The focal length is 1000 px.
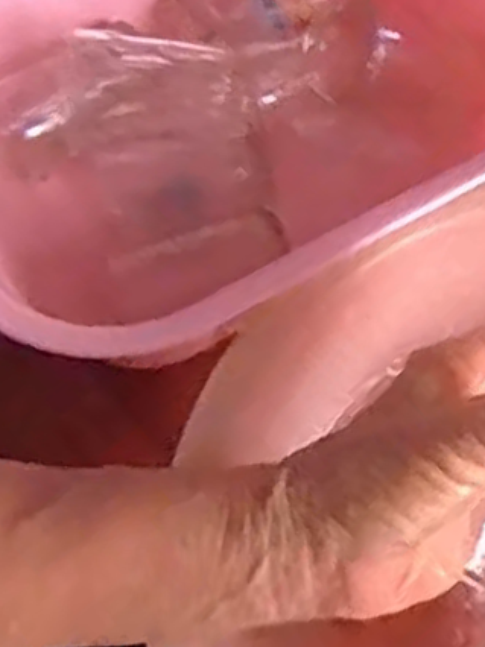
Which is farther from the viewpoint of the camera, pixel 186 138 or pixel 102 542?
pixel 186 138

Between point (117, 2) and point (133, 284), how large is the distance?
16.8 centimetres

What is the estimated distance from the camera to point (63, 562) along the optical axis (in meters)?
0.323

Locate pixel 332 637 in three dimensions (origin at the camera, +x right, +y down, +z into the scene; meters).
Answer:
(0.037, 0.126, 0.421)

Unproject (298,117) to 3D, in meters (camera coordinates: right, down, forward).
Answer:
(0.027, -0.098, 0.470)

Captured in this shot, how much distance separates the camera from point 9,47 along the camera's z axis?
20.38 inches

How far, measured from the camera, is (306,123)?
0.467m

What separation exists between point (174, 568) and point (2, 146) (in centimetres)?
27.9

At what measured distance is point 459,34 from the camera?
0.497m

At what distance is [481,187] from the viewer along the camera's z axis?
1.331 ft

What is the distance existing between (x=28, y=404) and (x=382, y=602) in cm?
24.3

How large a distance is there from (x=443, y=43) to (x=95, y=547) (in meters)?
0.320

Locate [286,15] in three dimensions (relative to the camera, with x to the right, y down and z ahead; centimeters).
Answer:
(2.3, -16.4, 52.0)

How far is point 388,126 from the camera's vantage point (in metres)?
0.474

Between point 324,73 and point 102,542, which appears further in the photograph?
point 324,73

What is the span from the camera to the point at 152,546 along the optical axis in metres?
0.318

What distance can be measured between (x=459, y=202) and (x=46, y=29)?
0.250m

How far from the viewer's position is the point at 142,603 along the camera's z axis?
32.9 cm

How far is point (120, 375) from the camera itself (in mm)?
491

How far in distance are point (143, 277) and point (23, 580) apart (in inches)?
7.05
